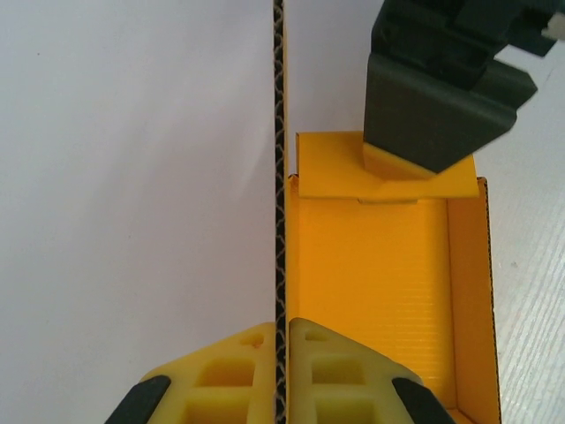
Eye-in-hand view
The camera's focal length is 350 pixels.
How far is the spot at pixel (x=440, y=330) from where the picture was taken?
22.0 centimetres
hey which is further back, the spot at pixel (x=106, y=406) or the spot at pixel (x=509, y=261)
the spot at pixel (x=106, y=406)
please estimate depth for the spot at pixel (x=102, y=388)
26.1 centimetres
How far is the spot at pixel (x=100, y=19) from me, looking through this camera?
30.8 centimetres
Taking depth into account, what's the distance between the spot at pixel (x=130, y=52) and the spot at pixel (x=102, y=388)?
27.4 centimetres
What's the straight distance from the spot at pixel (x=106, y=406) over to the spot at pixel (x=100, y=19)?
32.4 centimetres
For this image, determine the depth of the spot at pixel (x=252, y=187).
25.9 centimetres
